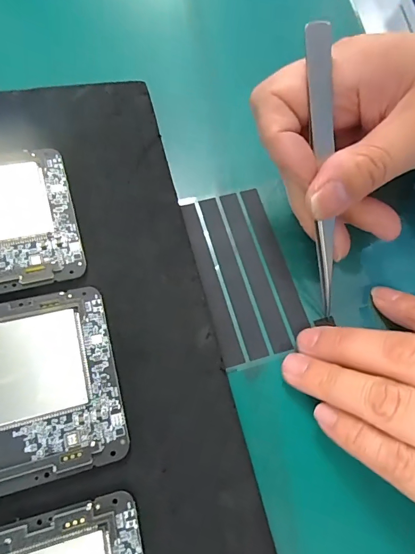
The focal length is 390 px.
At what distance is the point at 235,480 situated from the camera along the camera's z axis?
0.507 feet

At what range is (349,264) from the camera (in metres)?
0.232

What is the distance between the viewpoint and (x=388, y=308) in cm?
18.7

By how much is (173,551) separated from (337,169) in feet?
0.517

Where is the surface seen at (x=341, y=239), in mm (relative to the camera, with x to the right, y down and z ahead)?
(63, -17, 182)

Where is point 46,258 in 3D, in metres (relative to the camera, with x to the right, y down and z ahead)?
(-0.072, -0.008, 0.174)

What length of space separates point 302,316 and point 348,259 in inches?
2.40

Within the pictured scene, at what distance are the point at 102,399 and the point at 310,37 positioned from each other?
0.538 feet

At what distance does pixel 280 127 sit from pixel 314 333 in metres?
0.091

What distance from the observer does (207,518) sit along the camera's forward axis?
0.487 feet

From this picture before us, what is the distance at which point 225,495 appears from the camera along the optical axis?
5.99 inches

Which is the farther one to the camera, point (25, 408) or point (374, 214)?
point (374, 214)

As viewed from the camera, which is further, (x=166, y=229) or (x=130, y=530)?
(x=166, y=229)

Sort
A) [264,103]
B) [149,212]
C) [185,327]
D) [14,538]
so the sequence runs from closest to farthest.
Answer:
[14,538]
[264,103]
[185,327]
[149,212]

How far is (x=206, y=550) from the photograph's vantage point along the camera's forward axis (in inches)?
5.68

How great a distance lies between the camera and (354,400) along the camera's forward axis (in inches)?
5.77

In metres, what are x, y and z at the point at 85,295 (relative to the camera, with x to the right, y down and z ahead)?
(-0.054, 0.008, 0.172)

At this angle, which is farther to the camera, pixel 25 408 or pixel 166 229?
pixel 166 229

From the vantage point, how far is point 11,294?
166mm

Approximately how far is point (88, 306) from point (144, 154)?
0.304ft

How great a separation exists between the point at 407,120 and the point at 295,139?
4.5 centimetres

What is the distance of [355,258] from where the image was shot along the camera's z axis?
0.231 metres

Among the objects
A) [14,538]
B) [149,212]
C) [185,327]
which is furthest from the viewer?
[149,212]
